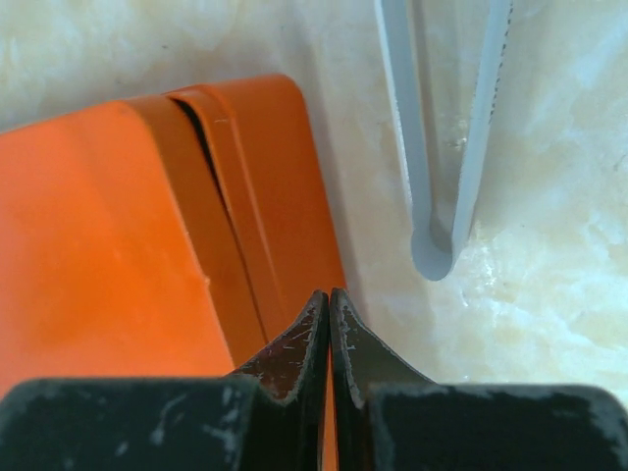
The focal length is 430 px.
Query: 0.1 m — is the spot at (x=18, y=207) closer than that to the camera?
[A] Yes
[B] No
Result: [B]
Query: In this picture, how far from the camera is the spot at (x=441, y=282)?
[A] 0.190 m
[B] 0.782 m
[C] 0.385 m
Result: [A]
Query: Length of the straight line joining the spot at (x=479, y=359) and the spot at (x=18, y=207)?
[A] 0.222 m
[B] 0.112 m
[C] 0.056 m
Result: [A]
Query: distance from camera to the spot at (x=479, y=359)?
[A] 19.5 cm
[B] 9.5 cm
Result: [A]
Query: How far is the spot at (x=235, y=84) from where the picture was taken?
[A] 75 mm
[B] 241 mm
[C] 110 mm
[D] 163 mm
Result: [D]
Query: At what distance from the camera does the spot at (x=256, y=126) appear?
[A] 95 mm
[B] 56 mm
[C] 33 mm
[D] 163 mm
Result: [D]
